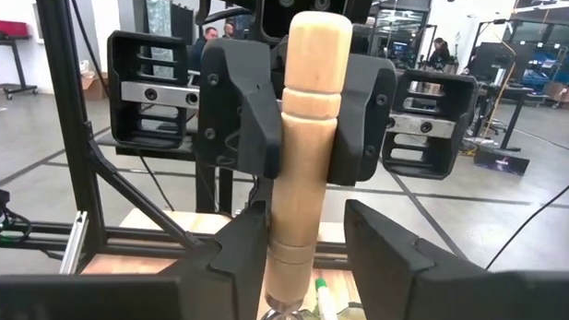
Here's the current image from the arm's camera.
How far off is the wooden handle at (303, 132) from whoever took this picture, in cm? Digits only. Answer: 8.7
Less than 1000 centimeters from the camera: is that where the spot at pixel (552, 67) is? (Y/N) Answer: Y
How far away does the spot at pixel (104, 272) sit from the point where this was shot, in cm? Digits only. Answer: 59.5
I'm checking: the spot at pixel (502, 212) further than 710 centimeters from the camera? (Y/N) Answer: N
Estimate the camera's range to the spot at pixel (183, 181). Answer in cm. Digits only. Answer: 279.1
